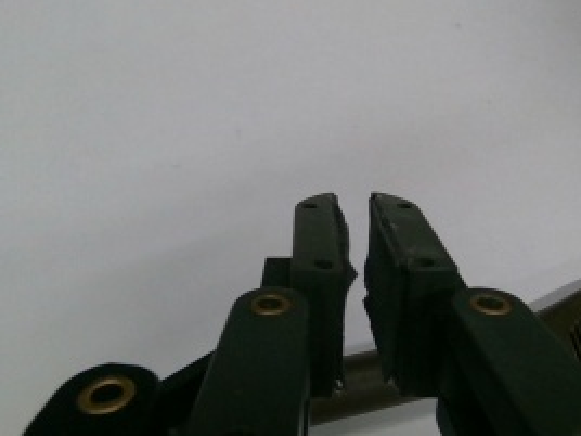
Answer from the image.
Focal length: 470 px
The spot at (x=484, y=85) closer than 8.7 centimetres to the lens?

No.

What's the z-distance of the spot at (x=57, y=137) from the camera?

20.0 centimetres.

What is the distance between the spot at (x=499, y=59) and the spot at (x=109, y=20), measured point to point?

Looks like 18.5 centimetres.

